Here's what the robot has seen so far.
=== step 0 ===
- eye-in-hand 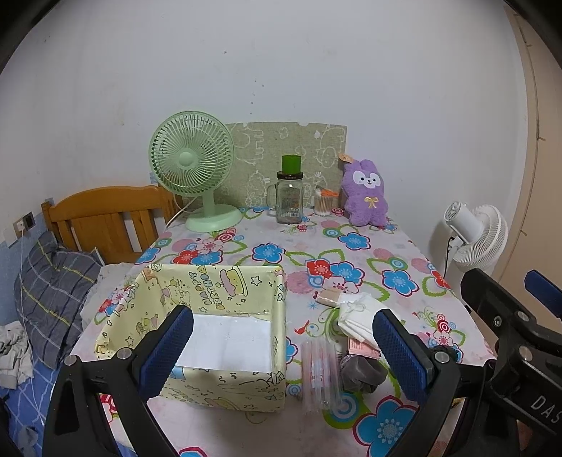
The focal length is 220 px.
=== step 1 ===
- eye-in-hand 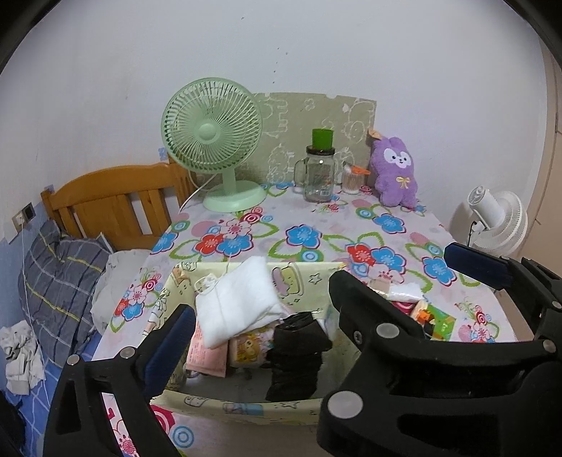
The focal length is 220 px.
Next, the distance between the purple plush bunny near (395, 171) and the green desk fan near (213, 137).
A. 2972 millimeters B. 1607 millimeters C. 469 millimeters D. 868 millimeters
C
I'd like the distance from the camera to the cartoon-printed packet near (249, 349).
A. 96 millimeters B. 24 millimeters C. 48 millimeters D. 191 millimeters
D
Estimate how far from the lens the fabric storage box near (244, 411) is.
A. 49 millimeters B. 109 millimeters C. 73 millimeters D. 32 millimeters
B
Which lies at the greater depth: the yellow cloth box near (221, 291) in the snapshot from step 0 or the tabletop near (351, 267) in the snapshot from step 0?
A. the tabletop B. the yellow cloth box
A
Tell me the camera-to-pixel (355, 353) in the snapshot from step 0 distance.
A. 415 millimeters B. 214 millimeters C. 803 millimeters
B
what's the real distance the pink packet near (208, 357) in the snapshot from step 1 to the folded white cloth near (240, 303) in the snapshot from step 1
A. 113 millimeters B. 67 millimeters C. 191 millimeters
B
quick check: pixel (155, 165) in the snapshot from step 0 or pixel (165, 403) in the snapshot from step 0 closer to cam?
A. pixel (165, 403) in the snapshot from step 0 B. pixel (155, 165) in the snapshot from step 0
A
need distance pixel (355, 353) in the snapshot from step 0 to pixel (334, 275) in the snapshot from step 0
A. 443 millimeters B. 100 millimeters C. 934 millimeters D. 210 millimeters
D
